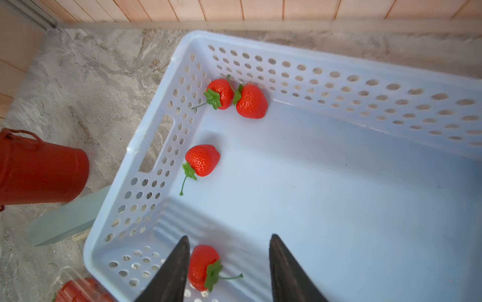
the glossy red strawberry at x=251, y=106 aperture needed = 3.8 cm.
